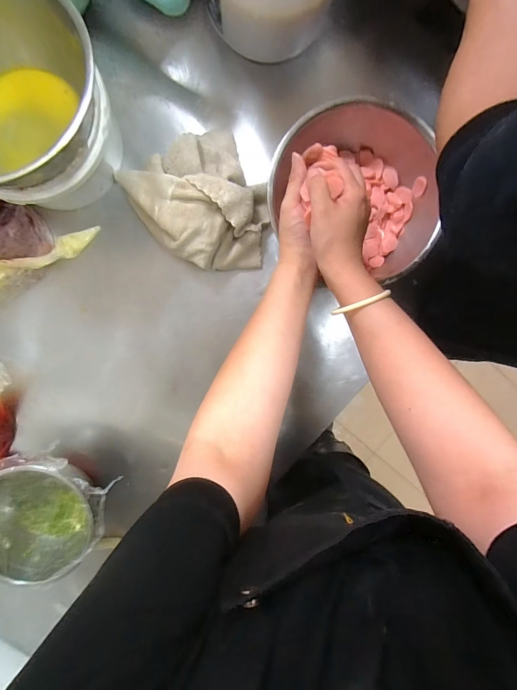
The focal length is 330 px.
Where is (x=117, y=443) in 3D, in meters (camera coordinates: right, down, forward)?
(-0.256, 0.178, 0.594)

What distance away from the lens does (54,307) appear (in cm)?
51.3

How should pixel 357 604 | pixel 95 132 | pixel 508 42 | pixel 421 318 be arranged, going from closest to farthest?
pixel 357 604 < pixel 508 42 < pixel 95 132 < pixel 421 318

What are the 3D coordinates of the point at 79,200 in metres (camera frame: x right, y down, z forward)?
(-0.261, -0.211, 0.478)

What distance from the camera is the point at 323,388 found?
542 millimetres

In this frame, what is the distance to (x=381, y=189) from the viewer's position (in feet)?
1.54

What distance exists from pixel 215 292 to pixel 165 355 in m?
0.13

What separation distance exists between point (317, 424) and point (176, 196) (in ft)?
1.32

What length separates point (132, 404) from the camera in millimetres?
562

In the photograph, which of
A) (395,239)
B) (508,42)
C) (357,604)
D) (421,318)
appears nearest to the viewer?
(357,604)

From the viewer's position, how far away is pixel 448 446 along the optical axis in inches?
10.23

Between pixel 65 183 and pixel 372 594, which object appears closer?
pixel 372 594

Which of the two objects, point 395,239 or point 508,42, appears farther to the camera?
point 395,239

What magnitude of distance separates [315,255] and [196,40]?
40.3 centimetres

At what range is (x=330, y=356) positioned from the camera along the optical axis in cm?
53.8

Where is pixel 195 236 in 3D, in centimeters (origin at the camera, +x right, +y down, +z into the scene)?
(-8.6, -15.0, 45.0)

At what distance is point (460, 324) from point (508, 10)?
1.101 feet

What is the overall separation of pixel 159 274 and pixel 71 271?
0.443ft

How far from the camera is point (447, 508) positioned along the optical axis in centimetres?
25.8

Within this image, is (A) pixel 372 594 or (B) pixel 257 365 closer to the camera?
(A) pixel 372 594

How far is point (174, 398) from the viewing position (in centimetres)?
54.4

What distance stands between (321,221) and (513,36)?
18.4 centimetres

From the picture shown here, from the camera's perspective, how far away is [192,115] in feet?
1.60
